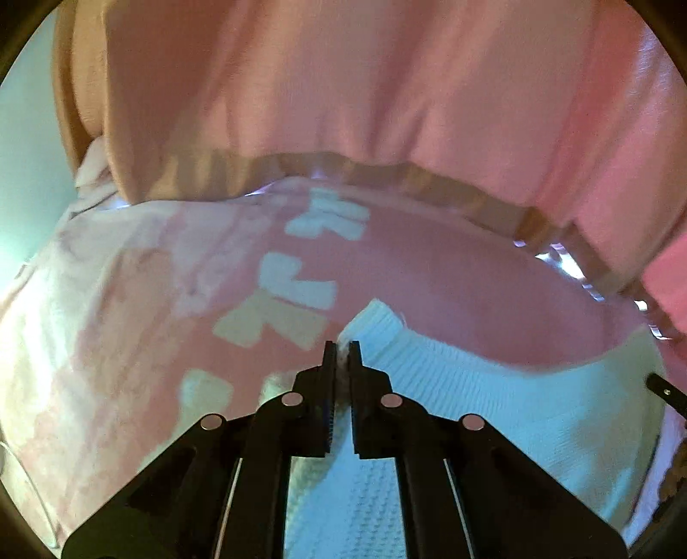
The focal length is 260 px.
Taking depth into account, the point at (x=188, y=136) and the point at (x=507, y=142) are 16.4 in apart.
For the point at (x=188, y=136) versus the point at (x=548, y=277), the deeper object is the point at (x=548, y=277).
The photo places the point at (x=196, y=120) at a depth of 9.7 in.
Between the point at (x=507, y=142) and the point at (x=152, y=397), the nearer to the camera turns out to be the point at (x=152, y=397).
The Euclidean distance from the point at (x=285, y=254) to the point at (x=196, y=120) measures 8.2 in.
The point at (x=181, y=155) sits 10.6 in from the camera.
